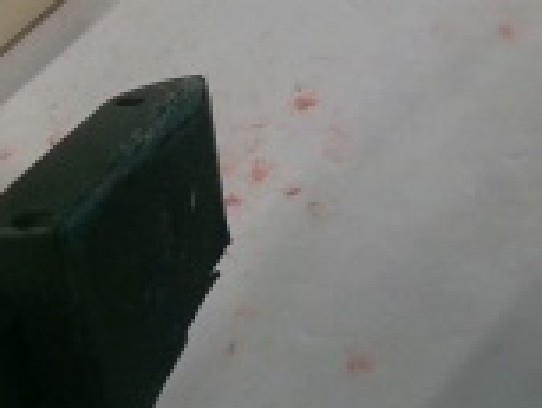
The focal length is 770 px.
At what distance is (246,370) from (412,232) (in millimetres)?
40

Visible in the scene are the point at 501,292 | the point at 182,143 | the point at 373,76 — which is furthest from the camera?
the point at 373,76

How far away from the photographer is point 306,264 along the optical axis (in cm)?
15.1

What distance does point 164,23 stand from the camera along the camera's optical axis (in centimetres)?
19.5

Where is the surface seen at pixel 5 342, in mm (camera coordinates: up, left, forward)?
(-13, 24, 81)

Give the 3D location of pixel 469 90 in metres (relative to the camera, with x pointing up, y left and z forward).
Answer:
(0.023, -0.041, 0.155)

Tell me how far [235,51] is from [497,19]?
6.1 centimetres

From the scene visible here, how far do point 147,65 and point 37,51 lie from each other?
0.032 metres

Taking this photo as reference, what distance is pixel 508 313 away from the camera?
0.132 m

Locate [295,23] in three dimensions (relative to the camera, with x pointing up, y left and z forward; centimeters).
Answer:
(4.2, -0.6, 18.0)

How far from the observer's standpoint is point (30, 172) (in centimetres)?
9.0

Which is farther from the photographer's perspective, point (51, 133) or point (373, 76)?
point (51, 133)

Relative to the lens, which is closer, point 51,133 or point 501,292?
point 501,292

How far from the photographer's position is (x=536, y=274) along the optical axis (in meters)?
0.133

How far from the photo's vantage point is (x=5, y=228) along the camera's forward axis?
0.259 feet

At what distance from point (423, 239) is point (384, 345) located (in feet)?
0.070

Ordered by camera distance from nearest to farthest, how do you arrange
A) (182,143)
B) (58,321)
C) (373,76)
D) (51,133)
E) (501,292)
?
(58,321), (182,143), (501,292), (373,76), (51,133)

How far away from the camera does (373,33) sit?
0.559ft

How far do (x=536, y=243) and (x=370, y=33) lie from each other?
0.063m

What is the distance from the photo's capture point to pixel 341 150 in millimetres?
160

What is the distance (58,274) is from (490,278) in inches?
3.24

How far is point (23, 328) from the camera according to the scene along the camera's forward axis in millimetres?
82
